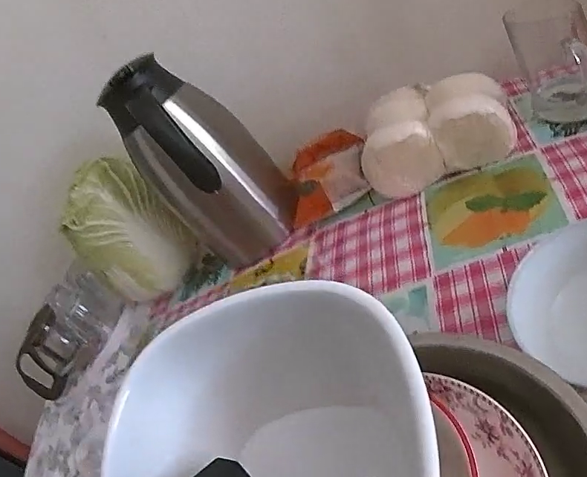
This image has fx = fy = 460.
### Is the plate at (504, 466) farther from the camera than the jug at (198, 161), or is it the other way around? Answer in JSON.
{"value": "jug"}

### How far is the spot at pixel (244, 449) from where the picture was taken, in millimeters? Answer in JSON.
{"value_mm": 163}

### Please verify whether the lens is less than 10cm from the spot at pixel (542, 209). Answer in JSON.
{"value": false}

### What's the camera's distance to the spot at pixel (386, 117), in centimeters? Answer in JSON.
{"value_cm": 43.9}

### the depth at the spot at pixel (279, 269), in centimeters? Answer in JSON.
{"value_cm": 49.4}

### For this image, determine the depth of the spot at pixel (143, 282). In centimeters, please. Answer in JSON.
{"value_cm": 58.8}

